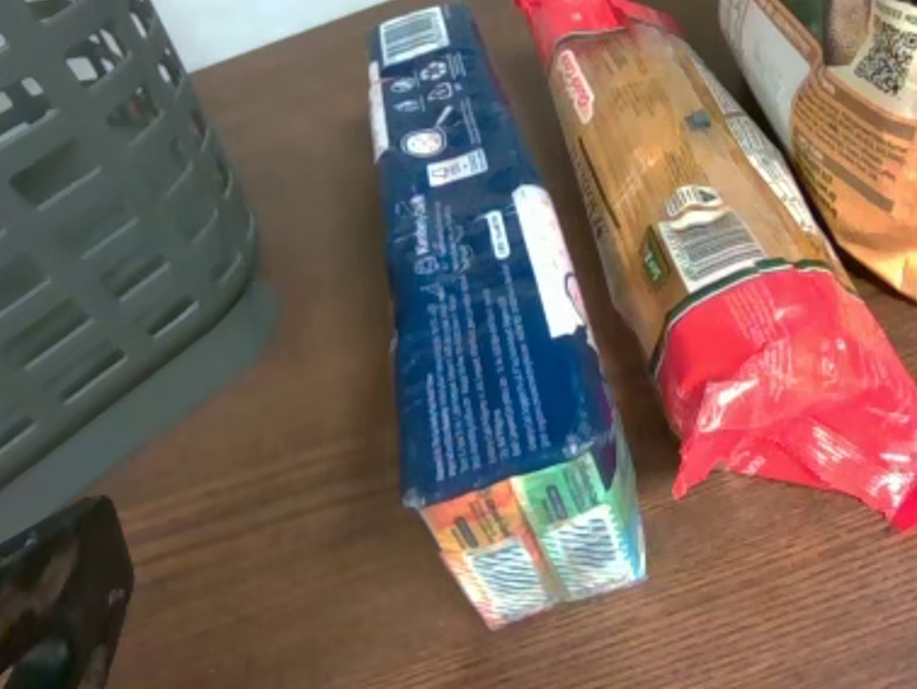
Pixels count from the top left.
Viewing this photo upside down, on which side of the red-ended pasta packet seen at (714, 277) does the blue packet seen at (496, 311) appear: left or right? Answer: Right
Which side edge of the image does the red-ended pasta packet seen at (714, 277) fail to be nearer to than the blue packet seen at (496, 311), right or left? Answer: Left
